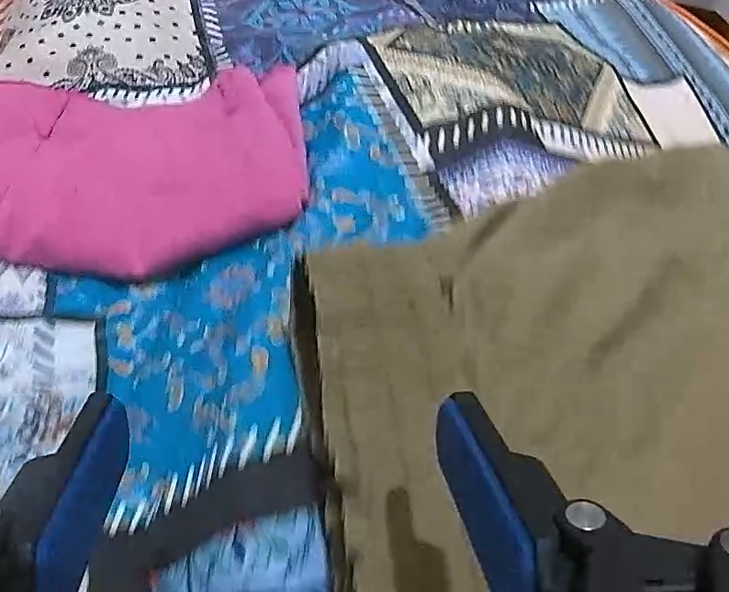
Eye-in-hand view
Along the camera's viewing axis, pixel (518, 409) is twenty-one centimetres out.
Pixel (413, 385) has a depth from the camera of nineteen centimetres.
Between pixel (597, 58) and pixel (280, 209), the one more in the foreground is pixel (280, 209).
Of the pair pixel (68, 424) and pixel (390, 91), the one farther out is pixel (390, 91).
